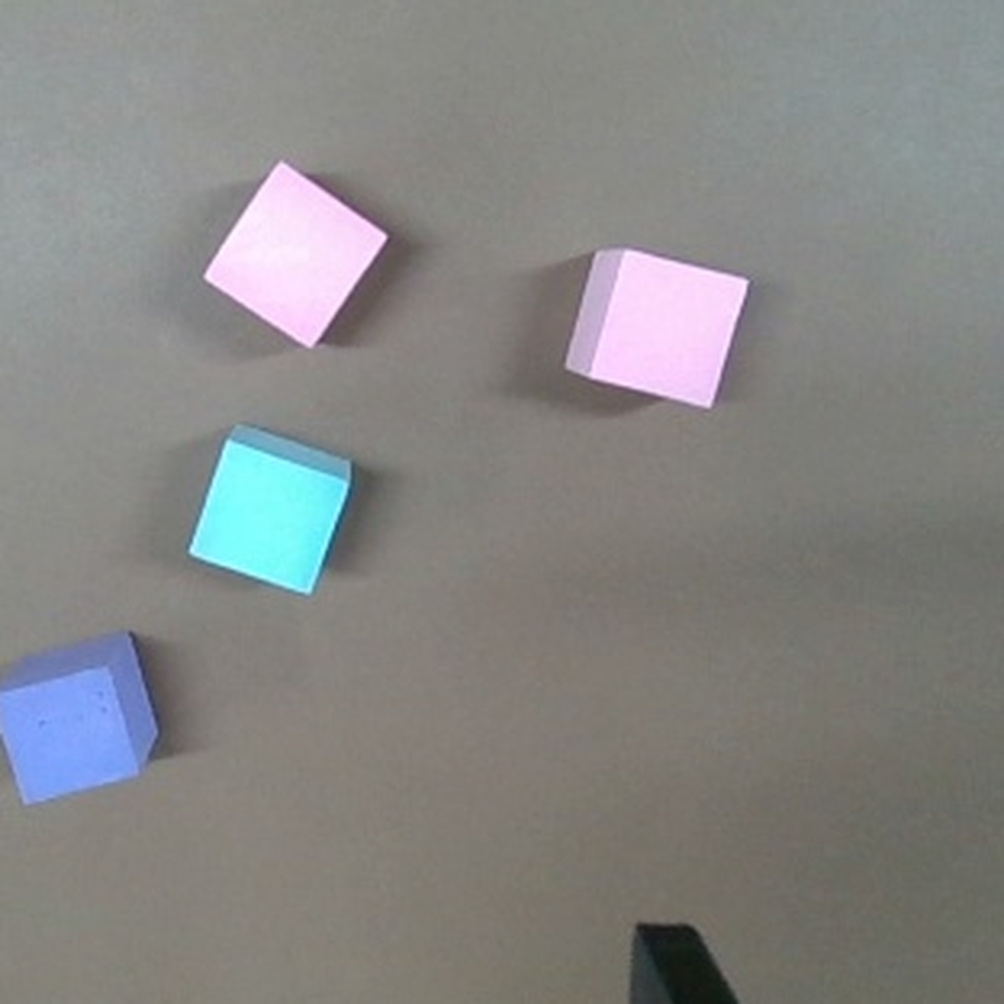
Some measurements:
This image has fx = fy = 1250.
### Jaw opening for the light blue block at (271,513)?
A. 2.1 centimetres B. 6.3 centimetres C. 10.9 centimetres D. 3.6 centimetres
B

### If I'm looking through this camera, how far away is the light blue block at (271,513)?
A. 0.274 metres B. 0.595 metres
B

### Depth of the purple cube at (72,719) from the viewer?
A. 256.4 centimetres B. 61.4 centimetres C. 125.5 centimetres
B

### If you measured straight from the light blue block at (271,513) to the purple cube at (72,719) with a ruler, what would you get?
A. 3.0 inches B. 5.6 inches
B

